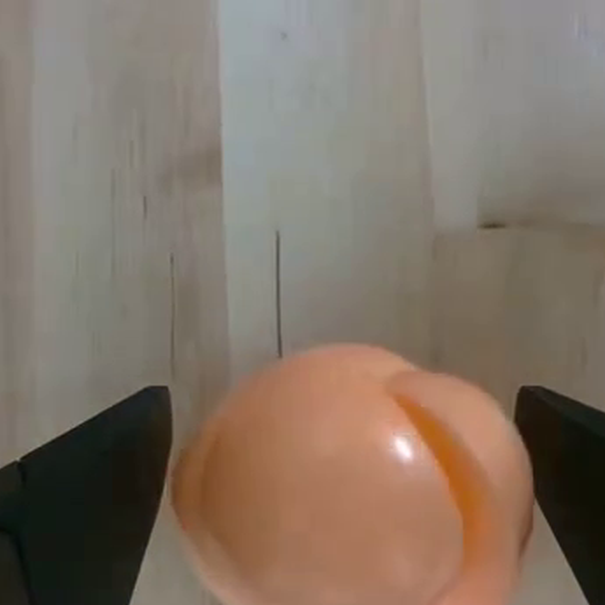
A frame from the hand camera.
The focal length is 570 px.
Q1. How far off is the peach at column 351, row 486 from the hand's fingertips in centimetres?
A1. ~2.9 cm

